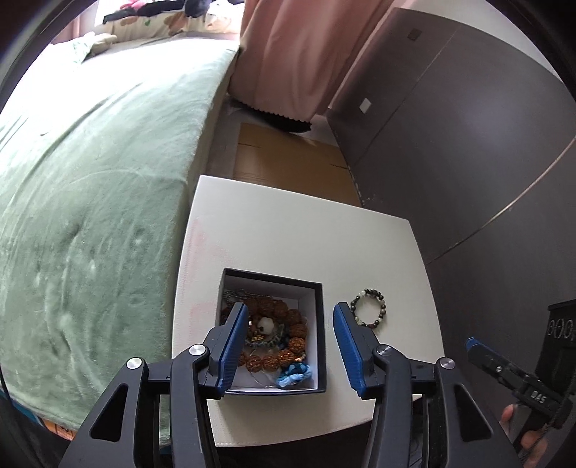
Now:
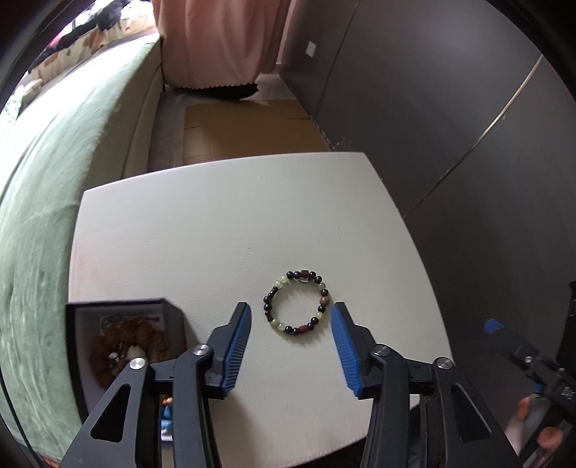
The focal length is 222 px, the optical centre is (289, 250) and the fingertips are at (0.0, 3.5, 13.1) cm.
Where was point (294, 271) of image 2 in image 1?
[369, 289]
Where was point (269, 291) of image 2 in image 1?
[353, 298]
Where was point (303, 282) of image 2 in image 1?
[371, 297]
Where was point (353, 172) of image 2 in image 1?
[401, 234]
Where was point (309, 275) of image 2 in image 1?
[376, 293]
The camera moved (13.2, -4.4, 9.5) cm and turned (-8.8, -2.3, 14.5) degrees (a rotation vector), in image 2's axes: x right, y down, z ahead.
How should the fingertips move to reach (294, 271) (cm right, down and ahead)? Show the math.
In image 1: (369, 289)
Lens distortion: too large to triangulate
Depth by eye ≈ 22.4 cm
Right of the camera = (x - centre x) × depth / focal length = (294 - 289) × 22.4 / 222 = 0.5 cm
Down from the camera = (y - centre y) × depth / focal length = (271 - 250) × 22.4 / 222 = 2.1 cm
From the fingertips = (right, down, depth) - fingertips = (0.5, 2.1, 22.4) - (0.0, 3.5, 13.1) = (0.5, -1.4, 9.3) cm
If I closed now, would that point be between the fingertips? no
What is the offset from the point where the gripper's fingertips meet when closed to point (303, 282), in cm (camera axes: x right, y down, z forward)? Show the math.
In image 1: (371, 297)
Lens distortion: too large to triangulate
Depth by eye ≈ 22.2 cm
Right of the camera = (x - centre x) × depth / focal length = (303 - 289) × 22.2 / 222 = 1.4 cm
Down from the camera = (y - centre y) × depth / focal length = (282 - 250) × 22.2 / 222 = 3.2 cm
From the fingertips = (right, down, depth) - fingertips = (1.4, 3.2, 22.2) - (0.0, 3.5, 13.1) = (1.4, -0.3, 9.1) cm
If I closed now, would that point be between the fingertips? no
